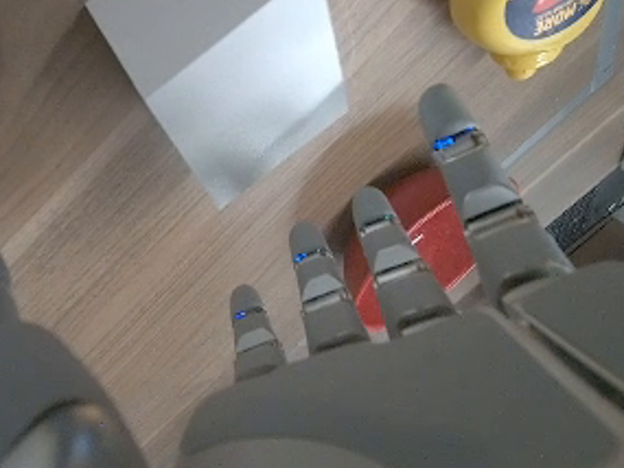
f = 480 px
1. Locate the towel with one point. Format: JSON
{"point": null}
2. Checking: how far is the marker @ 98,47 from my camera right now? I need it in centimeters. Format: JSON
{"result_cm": null}
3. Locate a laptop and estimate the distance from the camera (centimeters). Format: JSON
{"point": null, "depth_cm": null}
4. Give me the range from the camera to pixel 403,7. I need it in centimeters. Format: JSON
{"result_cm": 28.5}
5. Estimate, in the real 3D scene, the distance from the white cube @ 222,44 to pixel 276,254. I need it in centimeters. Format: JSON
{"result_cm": 24.8}
